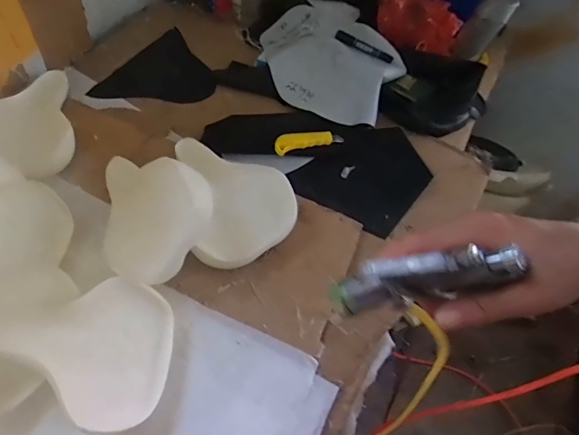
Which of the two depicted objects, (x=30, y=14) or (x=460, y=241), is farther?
(x=30, y=14)

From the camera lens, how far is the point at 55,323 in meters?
0.510

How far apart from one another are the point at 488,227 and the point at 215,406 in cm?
43.6

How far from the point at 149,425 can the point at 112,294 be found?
176 millimetres

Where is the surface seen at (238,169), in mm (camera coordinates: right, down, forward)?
(-87, -80, 682)

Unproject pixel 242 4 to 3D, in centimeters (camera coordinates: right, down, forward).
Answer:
(-11.3, -50.6, 97.0)

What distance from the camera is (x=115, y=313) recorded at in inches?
21.92

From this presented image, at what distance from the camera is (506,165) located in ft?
4.401

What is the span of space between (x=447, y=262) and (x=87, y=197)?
0.604 m

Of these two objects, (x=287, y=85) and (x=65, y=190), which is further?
(x=287, y=85)

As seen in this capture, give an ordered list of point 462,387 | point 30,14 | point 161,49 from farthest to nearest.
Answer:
point 462,387 → point 161,49 → point 30,14

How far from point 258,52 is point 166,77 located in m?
0.215

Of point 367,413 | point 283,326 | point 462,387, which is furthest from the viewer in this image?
point 462,387

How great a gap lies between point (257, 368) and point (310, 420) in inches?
3.77

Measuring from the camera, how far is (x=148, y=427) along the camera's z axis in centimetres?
53.2

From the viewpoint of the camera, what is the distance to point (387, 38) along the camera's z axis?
957mm

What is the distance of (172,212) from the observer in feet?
1.912

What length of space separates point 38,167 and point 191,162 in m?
0.257

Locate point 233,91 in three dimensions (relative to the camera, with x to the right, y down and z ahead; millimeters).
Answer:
(-121, -270, 875)

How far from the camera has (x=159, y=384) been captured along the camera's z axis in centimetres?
54.1

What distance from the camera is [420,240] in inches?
11.93

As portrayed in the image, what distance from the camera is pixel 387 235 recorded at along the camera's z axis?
0.753 metres
